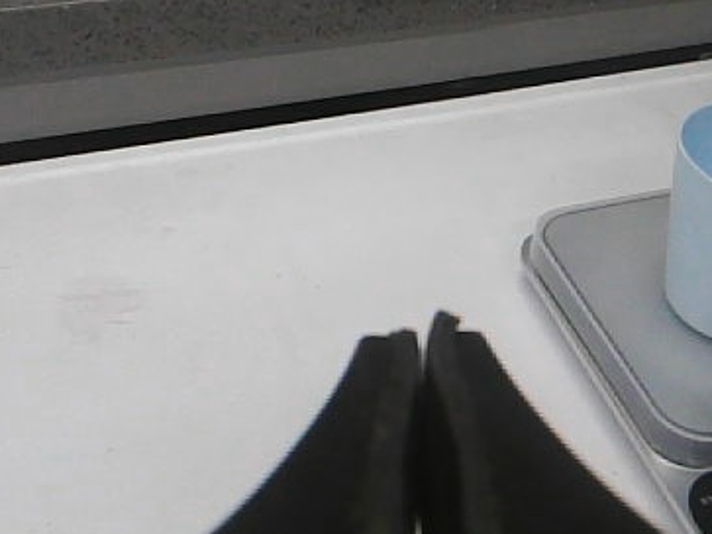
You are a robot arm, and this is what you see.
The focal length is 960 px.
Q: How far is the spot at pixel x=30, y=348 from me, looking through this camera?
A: 46cm
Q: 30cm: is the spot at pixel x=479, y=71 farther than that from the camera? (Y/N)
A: Y
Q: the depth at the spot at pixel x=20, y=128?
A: 56cm
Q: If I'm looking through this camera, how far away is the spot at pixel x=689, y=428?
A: 37cm
